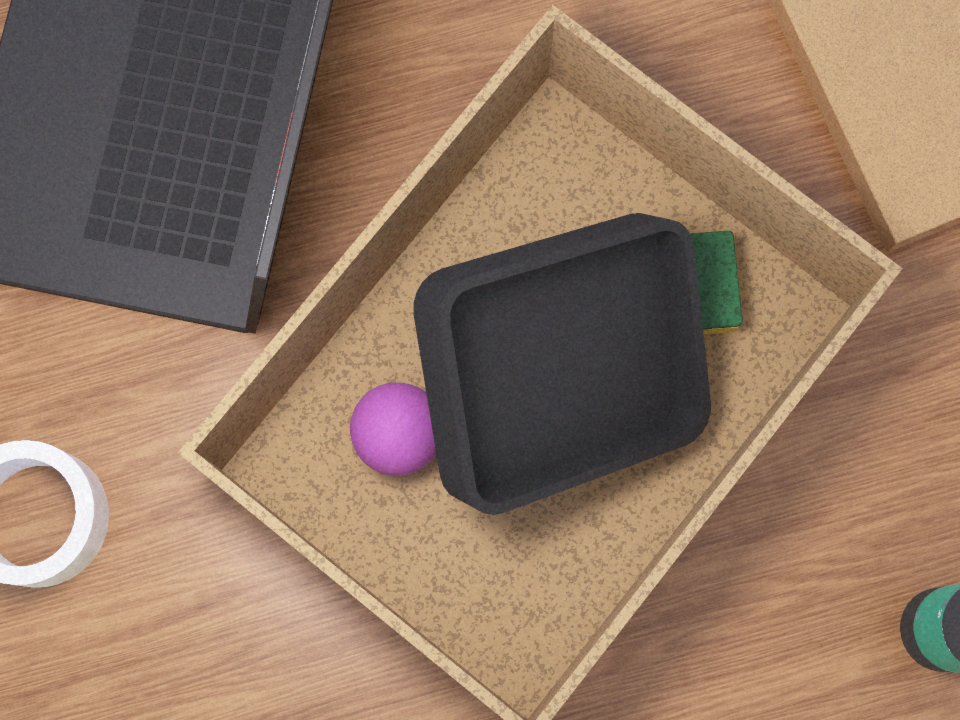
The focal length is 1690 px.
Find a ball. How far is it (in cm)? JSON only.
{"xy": [393, 429], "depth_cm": 117.3}
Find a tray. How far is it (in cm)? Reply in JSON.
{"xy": [563, 360], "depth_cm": 117.6}
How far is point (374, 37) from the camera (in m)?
1.295
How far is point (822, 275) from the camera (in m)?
1.239
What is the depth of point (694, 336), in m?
1.189
